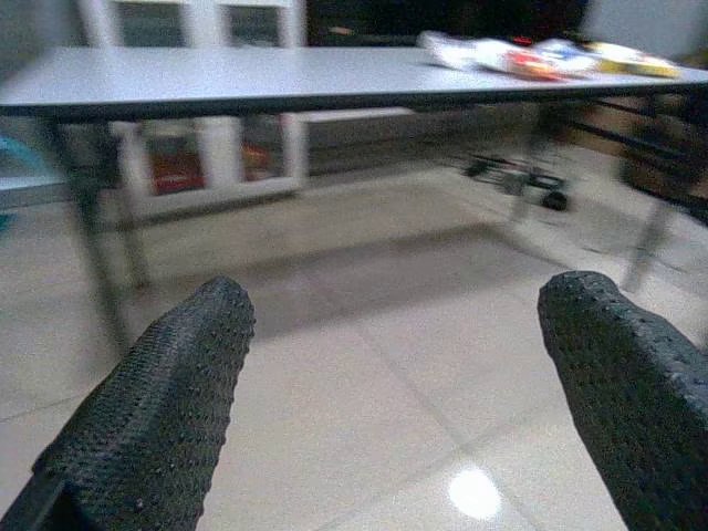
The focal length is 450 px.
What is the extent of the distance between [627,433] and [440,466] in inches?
37.67

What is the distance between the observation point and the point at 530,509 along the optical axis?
86.2 centimetres

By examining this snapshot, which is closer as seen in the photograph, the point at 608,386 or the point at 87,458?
the point at 87,458

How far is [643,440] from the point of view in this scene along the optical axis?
6.6cm

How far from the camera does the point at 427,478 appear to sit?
2.966ft

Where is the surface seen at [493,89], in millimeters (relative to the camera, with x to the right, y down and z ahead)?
(260, -328, 852)

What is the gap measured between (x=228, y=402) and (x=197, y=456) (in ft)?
0.06

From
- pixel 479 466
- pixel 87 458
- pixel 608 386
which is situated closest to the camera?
pixel 87 458

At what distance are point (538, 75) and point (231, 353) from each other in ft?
3.38

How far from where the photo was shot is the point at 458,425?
40.04 inches

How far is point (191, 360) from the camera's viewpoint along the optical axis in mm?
72

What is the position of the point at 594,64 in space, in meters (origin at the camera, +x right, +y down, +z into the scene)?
(0.596, -0.494, 1.122)

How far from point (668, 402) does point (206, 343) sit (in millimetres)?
71

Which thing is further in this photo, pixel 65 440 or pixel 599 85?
pixel 599 85

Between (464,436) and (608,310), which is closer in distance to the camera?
(608,310)

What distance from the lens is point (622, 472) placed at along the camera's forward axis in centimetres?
7.1

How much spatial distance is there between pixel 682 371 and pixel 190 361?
0.237 ft

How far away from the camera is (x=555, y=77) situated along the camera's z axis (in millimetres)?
953

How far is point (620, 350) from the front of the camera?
0.07 metres

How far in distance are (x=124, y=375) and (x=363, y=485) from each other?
3.032 feet

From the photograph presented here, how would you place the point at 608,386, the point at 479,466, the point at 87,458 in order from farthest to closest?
1. the point at 479,466
2. the point at 608,386
3. the point at 87,458

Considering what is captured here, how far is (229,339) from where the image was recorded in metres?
0.09

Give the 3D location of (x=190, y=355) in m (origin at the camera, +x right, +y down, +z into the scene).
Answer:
(-0.027, 0.015, 0.072)
